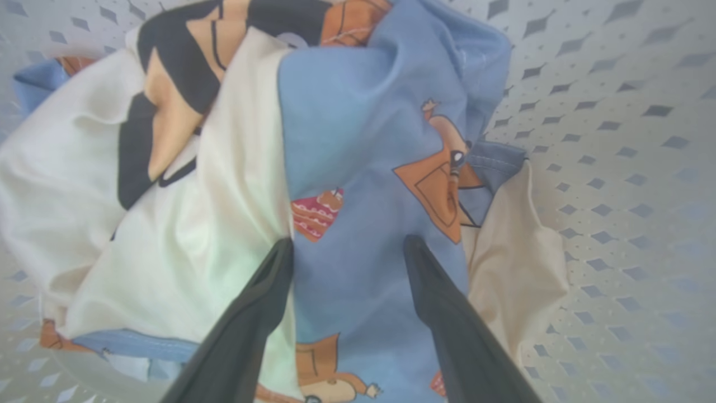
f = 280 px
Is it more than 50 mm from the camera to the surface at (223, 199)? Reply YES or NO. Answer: YES.
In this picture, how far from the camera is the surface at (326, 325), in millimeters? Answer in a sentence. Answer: The camera is separated from the surface at (326, 325) by 91 mm.
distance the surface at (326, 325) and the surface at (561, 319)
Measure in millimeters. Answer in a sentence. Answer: Going straight from the surface at (326, 325) to the surface at (561, 319) covers 103 mm.
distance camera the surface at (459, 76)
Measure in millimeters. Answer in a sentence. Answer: The depth of the surface at (459, 76) is 82 mm.
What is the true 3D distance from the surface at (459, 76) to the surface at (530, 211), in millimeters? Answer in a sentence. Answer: The surface at (459, 76) and the surface at (530, 211) are 73 mm apart.
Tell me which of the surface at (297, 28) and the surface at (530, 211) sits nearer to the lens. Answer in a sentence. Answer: Measured from the camera, the closer of the surface at (297, 28) and the surface at (530, 211) is the surface at (297, 28).
